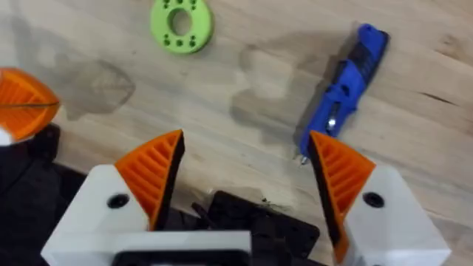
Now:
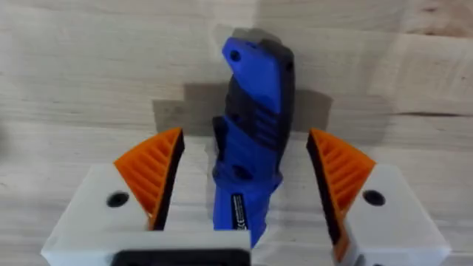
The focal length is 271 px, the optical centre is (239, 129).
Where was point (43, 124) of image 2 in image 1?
[238, 44]
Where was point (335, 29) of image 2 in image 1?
[404, 39]
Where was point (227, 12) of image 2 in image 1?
[359, 16]
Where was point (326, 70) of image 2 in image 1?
[394, 58]
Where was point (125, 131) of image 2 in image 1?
[279, 61]
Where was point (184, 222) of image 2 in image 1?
[276, 137]
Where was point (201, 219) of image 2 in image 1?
[288, 138]
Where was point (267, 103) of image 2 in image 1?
[373, 54]
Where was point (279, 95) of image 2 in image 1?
[379, 52]
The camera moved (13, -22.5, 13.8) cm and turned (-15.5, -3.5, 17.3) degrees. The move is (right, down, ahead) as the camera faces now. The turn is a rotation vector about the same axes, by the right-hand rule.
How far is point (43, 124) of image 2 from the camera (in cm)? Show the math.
Match in image 1: (238, 44)
Lens distortion: small
Without the rotation = (238, 44) rotated by (15.5, 3.5, -17.3) degrees = (215, -43)
Parallax in x = 215 − 43 = 172 px
Pixels from centre = 215 − 239 = -24 px
Depth = (focal length × move right − pixels from centre × move ahead) / parallax = (271 × 13 − (-24) × 13.8) / 172 = (3523 − (-331.2)) / 172 = 3854.2 / 172 = 22.4 cm
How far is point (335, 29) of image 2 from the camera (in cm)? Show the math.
Match in image 1: (404, 39)
Lens distortion: small
Without the rotation = (404, 39) rotated by (15.5, 3.5, -17.3) degrees = (405, -120)
Parallax in y = -120 − 29 = -149 px
Pixels from centre = -120 − 129 = -249 px
Depth = (focal length × move down − pixels from centre × move ahead) / parallax = (271 × (-22.5) − (-249) × 13.8) / (-149) = (-6097.5 − (-3436.2)) / (-149) = -2661.3 / (-149) = 17.9 cm
